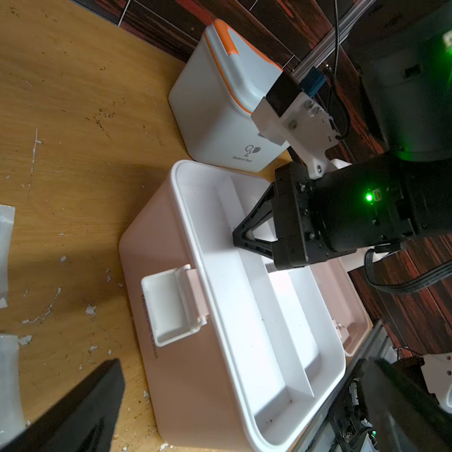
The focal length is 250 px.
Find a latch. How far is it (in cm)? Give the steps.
Position in the image: (170, 309)
Opposite edges: (147, 313), (204, 297)
Size in the image = sqrt((204 - 147)^2 + (313 - 297)^2) = 59 px
True size: about 3.8 cm
Depth = focal length * true size / size in the image = 250 * 3.8 / 59 = 16.1 cm
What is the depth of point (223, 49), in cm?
37.0
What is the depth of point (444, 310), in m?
0.61
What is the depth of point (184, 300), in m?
0.18
